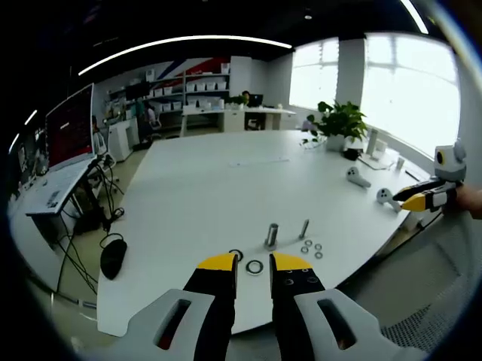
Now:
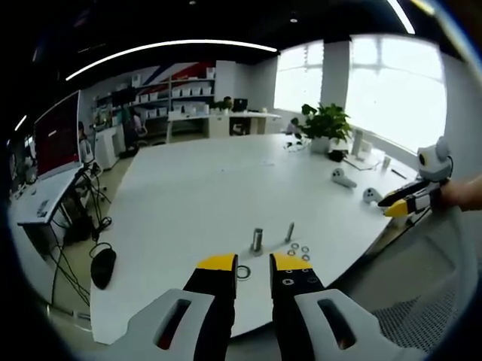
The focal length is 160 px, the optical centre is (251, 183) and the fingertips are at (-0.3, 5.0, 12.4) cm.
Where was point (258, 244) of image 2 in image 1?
[273, 240]
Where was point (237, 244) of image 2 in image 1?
[251, 239]
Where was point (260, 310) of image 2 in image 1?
[264, 308]
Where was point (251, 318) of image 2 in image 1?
[258, 314]
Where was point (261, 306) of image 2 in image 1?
[265, 304]
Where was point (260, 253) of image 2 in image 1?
[273, 248]
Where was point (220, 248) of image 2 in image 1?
[232, 244]
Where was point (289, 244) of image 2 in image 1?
[303, 241]
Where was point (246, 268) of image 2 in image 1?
[259, 263]
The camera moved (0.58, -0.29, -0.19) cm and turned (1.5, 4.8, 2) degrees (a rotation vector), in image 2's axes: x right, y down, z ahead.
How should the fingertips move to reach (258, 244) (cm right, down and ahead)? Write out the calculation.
Same point in image 1: (273, 240)
Lens distortion: small
With the camera's turn undone = (273, 240) rotated by (-1.5, -4.8, -2) degrees = (262, 244)
Disparity in x = 262 − 258 = 4 px, too small to triangulate
Estimated depth ≈ 31.8 cm
Right of the camera ≈ 1.4 cm
Down from the camera ≈ 12.9 cm
From the fingertips = (right, down, depth) − fingertips = (1.4, 12.9, 31.8) − (-0.3, 5.0, 12.4) = (1.7, 7.9, 19.4) cm
Between the fingers? no
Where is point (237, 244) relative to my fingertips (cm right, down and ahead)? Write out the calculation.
Same point in image 1: (251, 239)
Lens distortion: small
With the camera's turn undone = (251, 239) rotated by (-1.5, -4.8, -2) degrees = (240, 244)
Disparity in x = 240 − 237 = 3 px, too small to triangulate
Estimated depth ≈ 35.6 cm
Right of the camera ≈ -3.4 cm
Down from the camera ≈ 14.2 cm
From the fingertips = (right, down, depth) − fingertips = (-3.4, 14.2, 35.6) − (-0.3, 5.0, 12.4) = (-3.1, 9.2, 23.2) cm
Between the fingers? no
